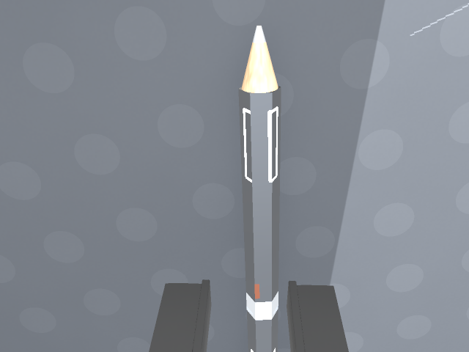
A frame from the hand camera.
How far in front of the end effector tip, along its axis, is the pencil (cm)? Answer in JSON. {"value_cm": 1.2}
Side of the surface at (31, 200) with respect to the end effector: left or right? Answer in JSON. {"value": "left"}
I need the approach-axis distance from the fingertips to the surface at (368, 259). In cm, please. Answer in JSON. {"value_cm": 2.2}
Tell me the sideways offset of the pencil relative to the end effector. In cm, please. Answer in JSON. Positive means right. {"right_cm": 0.3}
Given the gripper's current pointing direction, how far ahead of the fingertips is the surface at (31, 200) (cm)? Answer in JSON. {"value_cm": 1.8}
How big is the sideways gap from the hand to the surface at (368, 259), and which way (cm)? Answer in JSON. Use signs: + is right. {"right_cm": 4.0}
